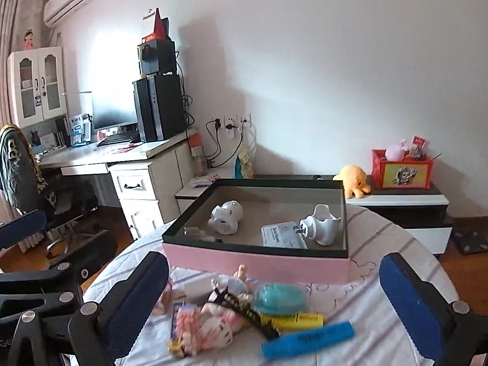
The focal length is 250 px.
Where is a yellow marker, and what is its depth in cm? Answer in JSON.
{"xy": [297, 319], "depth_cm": 26.4}
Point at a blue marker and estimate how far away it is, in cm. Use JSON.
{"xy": [308, 339], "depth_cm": 23.3}
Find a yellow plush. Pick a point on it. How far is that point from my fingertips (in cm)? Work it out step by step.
Where the fingertips would meet: pixel (274, 253), depth ≈ 12.9 cm
Yellow plush: pixel (353, 181), depth ≈ 122.9 cm
Forward = object depth - fingertip depth = 122.9 - 12.9 = 110.0 cm
Right of the fingertips ≈ 40.7 cm
Down from the fingertips ≈ -4.5 cm
Total distance = √(forward² + right² + down²) = √(110.0² + 40.7² + (-4.5)²) = 117.4 cm
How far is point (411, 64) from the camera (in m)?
1.200
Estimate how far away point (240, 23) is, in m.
1.299
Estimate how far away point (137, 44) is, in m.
1.440
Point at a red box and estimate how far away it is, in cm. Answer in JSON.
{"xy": [402, 171], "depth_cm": 123.6}
